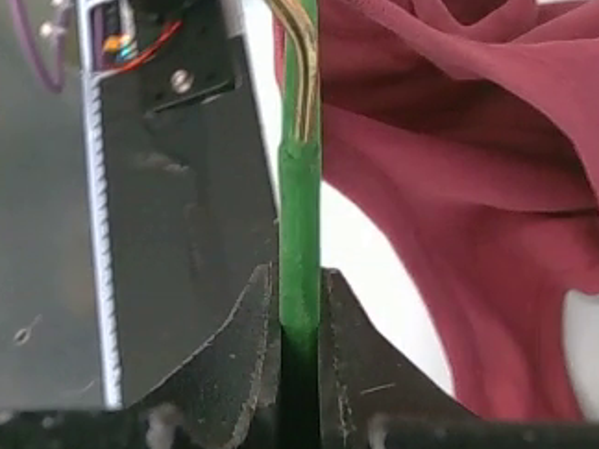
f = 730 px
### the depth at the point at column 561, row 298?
The distance from the camera to the point at column 561, row 298 comes out to 378 mm.

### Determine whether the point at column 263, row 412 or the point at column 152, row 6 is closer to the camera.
Of the point at column 263, row 412 and the point at column 152, row 6, nearest the camera position is the point at column 263, row 412.

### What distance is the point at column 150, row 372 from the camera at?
The point at column 150, row 372 has a depth from the camera of 446 mm.

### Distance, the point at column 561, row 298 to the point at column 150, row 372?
A string stretched from the point at column 561, row 298 to the point at column 150, row 372 would measure 243 mm.

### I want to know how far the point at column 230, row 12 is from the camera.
The range from the camera to the point at column 230, row 12 is 512 mm.

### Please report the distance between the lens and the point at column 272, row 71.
The point at column 272, row 71 is at a depth of 488 mm.

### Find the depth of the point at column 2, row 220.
Relative to the camera, the point at column 2, row 220 sits at a depth of 523 mm.

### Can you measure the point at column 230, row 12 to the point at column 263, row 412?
Measured point to point, the point at column 230, row 12 and the point at column 263, row 412 are 471 mm apart.

